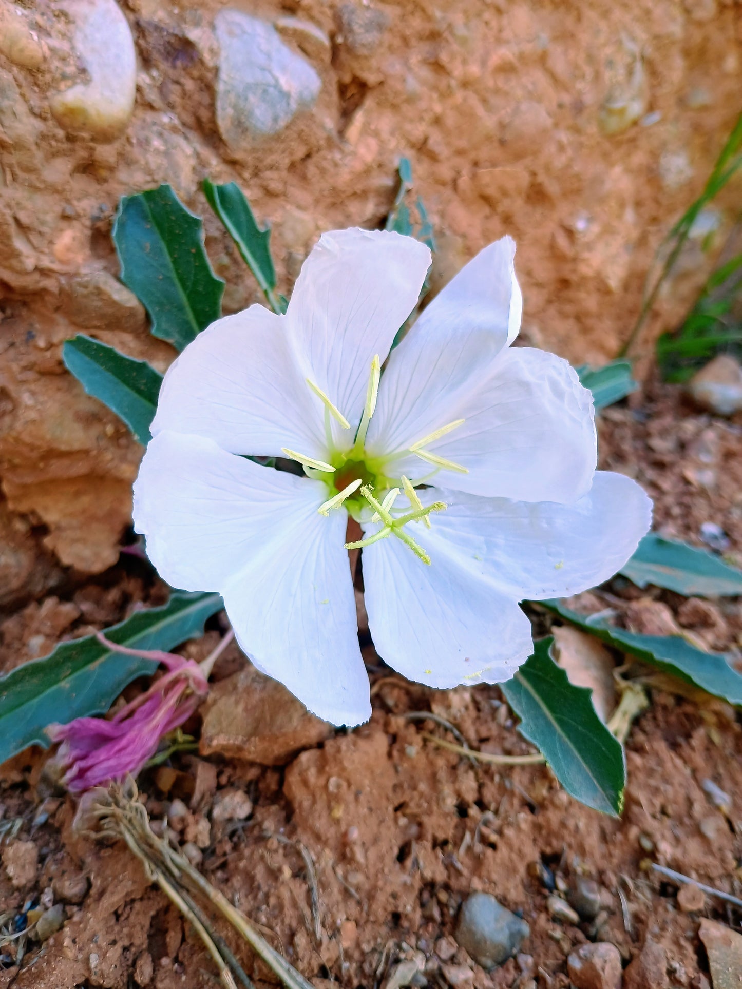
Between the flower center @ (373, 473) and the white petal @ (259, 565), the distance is 1.2 in.
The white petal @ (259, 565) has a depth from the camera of 5.2 in.
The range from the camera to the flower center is 6.0 in.
